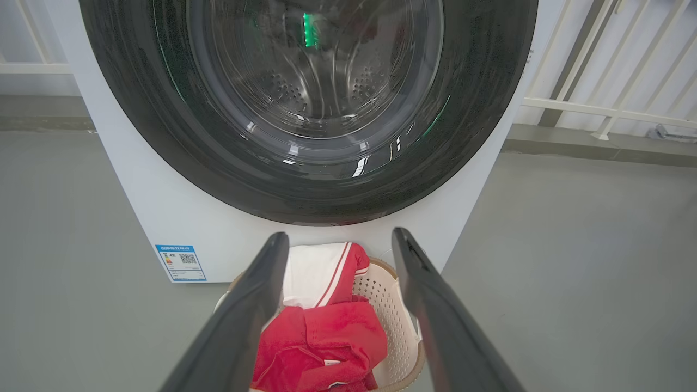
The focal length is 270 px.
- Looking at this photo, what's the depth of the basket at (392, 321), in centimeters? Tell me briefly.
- Somewhere near 44.4cm.
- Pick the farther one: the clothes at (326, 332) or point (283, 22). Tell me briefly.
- That's the clothes at (326, 332).
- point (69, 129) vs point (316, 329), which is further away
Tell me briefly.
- Point (69, 129).
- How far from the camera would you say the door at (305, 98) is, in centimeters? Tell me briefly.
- The depth is 36.2cm.
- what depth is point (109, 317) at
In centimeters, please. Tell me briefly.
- That's 47.5cm.
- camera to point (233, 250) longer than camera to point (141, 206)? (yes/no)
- yes
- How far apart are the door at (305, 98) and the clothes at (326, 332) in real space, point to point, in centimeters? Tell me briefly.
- Straight line: 35.1cm.
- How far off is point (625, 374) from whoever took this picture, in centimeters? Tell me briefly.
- 46.1cm.
